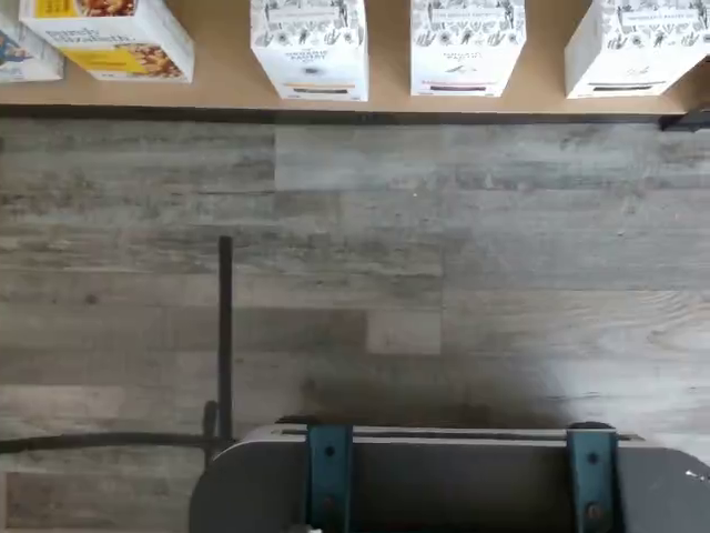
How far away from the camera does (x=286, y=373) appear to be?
3.163 feet

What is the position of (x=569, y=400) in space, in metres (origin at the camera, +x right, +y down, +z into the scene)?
(0.286, 0.169, 0.935)

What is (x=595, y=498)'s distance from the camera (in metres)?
0.578

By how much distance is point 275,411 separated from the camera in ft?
3.154

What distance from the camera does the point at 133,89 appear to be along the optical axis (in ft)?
3.032

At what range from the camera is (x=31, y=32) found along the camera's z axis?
0.837 m

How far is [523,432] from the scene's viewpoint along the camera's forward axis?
0.678m

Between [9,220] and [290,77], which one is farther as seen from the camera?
[9,220]

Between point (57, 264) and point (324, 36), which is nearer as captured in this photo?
point (324, 36)

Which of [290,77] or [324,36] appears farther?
[290,77]

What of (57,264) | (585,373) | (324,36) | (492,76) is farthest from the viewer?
(57,264)

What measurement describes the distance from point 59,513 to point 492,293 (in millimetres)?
701

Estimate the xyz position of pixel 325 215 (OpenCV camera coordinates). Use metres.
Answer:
(-0.057, -0.092, 0.974)

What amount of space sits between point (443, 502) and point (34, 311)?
2.272 ft

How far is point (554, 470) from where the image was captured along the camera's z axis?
2.015 ft

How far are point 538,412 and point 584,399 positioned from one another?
0.214ft

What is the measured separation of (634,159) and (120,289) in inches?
30.05

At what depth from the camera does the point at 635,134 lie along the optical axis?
3.129 ft

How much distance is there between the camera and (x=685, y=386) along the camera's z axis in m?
0.930

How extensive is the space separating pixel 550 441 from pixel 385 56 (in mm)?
550

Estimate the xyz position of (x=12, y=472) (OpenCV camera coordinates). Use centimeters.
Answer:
(-51.5, 28.3, 98.6)

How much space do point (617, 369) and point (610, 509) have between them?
391mm

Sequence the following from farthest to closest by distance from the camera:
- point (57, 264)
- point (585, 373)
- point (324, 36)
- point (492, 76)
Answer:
point (57, 264)
point (585, 373)
point (492, 76)
point (324, 36)
